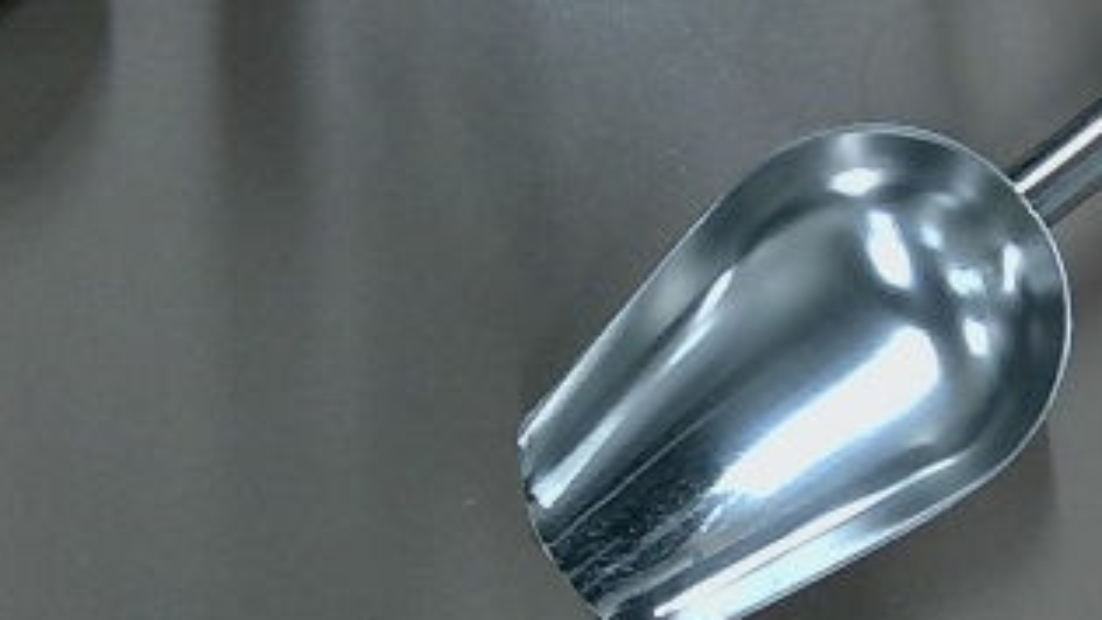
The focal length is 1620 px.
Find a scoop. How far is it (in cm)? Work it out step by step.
Position in the image: (813, 376)
Edge pixels: (829, 129), (1047, 413)
Apparent size = √((1047 - 829)² + (413 - 129)²) = 358 px
Physical size ≈ 8.9 cm
Depth = focal length × physical size / apparent size = 1620 × 8.9 / 358 = 40.3 cm
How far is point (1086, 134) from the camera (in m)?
0.41
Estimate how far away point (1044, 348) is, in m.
0.40
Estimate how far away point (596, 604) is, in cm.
41.3
